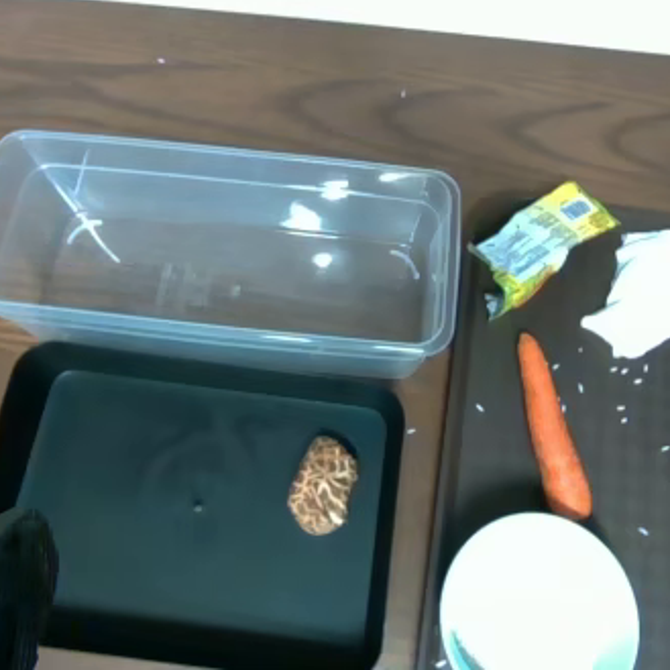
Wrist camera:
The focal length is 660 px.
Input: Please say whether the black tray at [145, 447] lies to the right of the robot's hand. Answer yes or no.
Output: no
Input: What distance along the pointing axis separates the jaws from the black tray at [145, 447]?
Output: approx. 305mm
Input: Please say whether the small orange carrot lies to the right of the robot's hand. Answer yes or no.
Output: yes
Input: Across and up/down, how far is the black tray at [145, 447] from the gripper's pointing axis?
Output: 159mm left and 225mm down
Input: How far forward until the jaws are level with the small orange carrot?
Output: approx. 277mm
